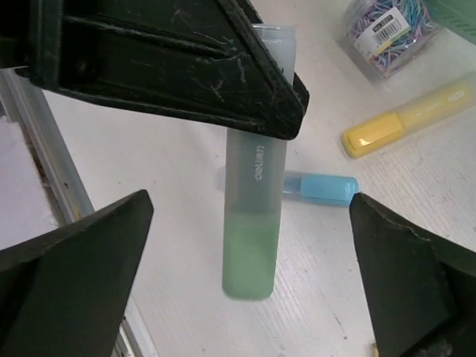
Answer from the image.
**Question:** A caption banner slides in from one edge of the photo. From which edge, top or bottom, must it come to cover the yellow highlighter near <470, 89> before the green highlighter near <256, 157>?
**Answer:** top

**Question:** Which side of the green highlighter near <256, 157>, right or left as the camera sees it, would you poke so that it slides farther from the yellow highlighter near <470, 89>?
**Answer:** right

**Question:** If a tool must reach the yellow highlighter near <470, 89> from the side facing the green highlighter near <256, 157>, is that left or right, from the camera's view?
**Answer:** left

